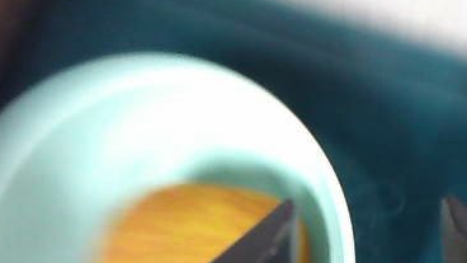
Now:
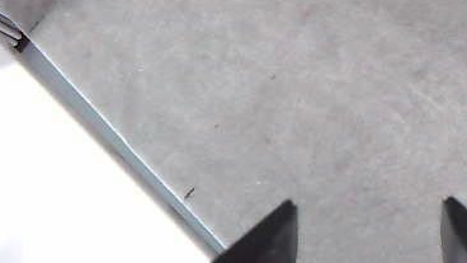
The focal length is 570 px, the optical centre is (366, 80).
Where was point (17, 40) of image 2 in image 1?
out of view
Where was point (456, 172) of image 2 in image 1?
out of view
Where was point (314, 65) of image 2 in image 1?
out of view
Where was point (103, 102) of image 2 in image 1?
out of view
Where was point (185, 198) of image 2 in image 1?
out of view
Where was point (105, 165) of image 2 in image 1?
out of view
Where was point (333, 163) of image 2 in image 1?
out of view
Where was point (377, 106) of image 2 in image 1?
out of view
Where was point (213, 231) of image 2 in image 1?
out of view
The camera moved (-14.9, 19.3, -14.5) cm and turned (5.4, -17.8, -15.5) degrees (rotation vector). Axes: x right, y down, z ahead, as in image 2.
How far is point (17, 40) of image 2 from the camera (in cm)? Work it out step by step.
Same point in image 1: out of view, so can't triangulate
Depth ≈ 47.3 cm
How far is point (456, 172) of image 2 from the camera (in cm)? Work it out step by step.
Same point in image 1: out of view, so can't triangulate
Depth ≈ 32.0 cm
